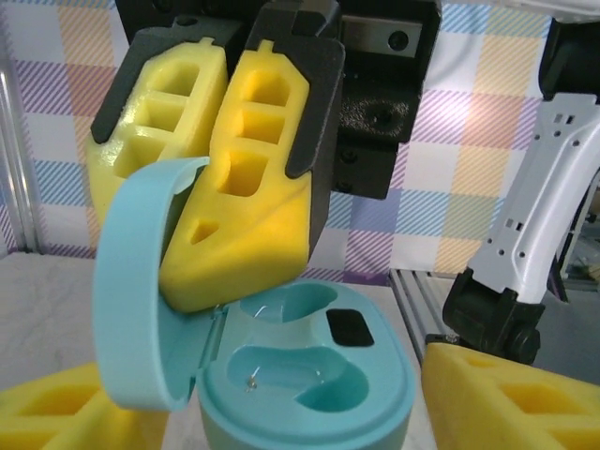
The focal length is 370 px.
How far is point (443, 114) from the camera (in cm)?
62.9
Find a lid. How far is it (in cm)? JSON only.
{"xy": [148, 344], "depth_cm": 5.0}
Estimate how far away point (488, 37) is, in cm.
58.5
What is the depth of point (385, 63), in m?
0.118
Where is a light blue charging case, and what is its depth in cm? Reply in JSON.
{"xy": [298, 365], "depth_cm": 6.8}
